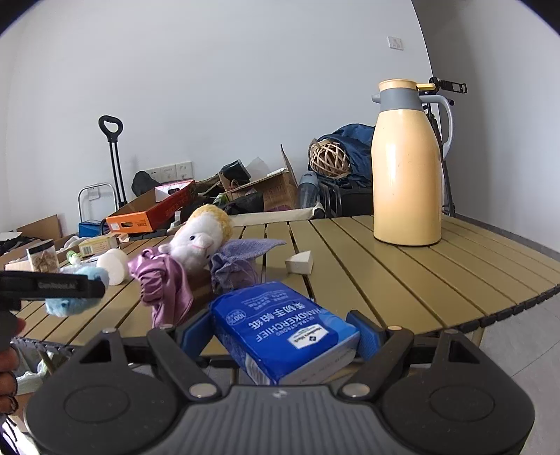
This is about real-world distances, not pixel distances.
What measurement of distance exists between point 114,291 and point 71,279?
0.235 meters

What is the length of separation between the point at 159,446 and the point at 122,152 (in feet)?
4.938

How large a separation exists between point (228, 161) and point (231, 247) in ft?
3.336

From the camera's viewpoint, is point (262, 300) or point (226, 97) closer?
point (262, 300)

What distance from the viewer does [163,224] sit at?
32.31 inches

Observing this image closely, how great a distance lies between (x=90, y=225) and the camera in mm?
1109

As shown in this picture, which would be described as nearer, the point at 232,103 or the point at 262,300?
the point at 262,300

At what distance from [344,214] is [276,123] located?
69.5 centimetres

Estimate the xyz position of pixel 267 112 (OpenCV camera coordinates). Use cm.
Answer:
(-6.8, -68.2, 114.6)

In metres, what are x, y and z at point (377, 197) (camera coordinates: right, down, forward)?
(0.183, -0.104, 0.465)

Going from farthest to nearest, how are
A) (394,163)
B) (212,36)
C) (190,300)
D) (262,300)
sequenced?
(212,36)
(394,163)
(190,300)
(262,300)

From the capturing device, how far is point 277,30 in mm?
1005

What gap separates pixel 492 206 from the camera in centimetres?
180.0

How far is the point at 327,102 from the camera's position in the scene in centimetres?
114.0

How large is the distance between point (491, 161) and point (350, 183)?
5.922 ft

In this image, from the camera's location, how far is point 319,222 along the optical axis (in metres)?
0.679

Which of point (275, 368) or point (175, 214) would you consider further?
point (175, 214)

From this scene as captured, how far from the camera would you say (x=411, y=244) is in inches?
16.85

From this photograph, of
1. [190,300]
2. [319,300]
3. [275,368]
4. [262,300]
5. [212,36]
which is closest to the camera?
[275,368]

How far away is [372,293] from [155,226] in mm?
725

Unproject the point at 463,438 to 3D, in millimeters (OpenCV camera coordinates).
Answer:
(38, 38, 33)

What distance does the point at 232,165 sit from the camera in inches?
41.79

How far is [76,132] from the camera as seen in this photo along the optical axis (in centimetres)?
106.6
